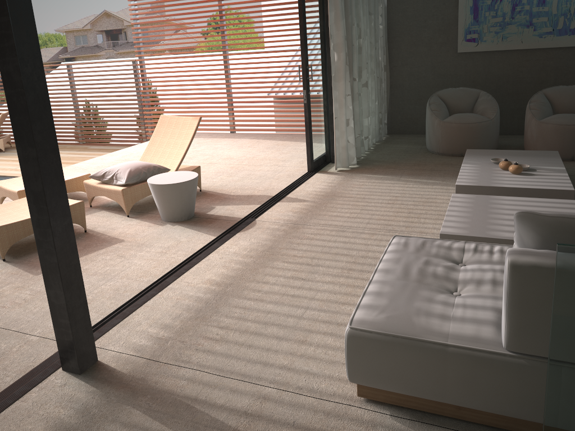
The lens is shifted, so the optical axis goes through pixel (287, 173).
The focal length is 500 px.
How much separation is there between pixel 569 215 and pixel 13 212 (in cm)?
427

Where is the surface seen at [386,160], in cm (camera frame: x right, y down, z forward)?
(127, -17, 634)

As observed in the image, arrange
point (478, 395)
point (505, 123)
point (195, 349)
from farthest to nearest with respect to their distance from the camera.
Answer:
point (505, 123) → point (195, 349) → point (478, 395)

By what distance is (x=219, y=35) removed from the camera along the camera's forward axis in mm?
8834

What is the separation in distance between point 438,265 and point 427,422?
736 mm

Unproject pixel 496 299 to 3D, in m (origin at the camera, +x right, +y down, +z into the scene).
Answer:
(0.90, 0.54, 2.15)

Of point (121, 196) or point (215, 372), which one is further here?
point (121, 196)

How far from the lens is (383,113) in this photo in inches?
301

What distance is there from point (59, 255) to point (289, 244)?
6.28 ft

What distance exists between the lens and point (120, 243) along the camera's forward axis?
4199mm

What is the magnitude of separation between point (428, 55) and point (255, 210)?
14.0 feet

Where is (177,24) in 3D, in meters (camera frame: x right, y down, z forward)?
(-2.02, -2.75, 9.11)

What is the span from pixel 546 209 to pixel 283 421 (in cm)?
252

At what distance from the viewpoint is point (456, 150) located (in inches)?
246

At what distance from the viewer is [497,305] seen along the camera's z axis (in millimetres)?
2095

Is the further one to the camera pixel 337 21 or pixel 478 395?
pixel 337 21

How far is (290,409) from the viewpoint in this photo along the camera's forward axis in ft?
6.99

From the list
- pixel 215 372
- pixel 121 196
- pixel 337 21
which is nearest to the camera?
pixel 215 372

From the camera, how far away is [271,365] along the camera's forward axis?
7.96ft

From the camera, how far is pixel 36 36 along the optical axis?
215 centimetres

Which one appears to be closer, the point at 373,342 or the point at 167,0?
the point at 373,342

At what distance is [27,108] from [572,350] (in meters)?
2.17

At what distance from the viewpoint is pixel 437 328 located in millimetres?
1974
